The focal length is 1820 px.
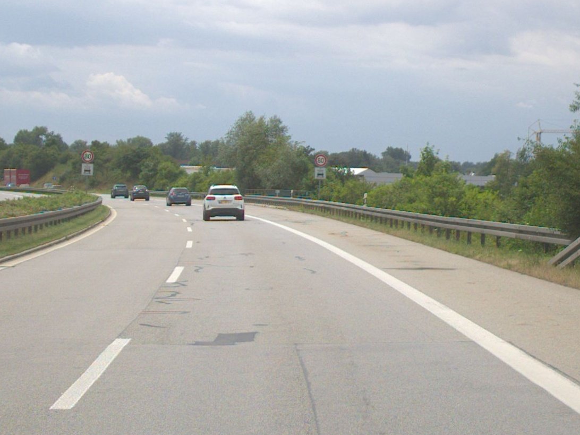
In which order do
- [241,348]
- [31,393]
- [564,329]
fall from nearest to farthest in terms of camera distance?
[31,393] < [241,348] < [564,329]

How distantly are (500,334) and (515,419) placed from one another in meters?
7.24

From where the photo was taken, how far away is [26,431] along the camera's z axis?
1173 centimetres

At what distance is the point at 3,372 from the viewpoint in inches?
610

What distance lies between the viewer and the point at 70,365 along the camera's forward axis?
16.2 meters

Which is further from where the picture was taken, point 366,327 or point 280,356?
point 366,327

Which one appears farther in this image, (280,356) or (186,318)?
(186,318)

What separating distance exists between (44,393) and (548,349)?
225 inches

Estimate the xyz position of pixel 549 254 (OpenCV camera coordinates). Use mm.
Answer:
(4721, 669, 33037)

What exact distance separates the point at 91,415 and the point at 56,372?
3.03 meters

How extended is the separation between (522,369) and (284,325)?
578cm

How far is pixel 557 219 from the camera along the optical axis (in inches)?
1520

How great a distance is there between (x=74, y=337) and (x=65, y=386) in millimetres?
4969

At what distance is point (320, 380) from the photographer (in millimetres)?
14861

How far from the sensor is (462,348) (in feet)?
57.6

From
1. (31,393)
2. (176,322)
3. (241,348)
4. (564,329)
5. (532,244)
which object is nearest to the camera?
(31,393)

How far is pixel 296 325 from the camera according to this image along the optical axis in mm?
20689

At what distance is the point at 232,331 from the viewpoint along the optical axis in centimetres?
2006

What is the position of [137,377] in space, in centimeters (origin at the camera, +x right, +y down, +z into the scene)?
(-126, 132, 1509)

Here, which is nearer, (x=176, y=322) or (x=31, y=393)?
(x=31, y=393)

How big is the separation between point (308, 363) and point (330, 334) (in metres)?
3.04

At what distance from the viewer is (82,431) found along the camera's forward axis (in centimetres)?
1170

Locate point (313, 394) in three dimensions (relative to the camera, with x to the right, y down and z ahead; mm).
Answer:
(178, 1329, 13746)
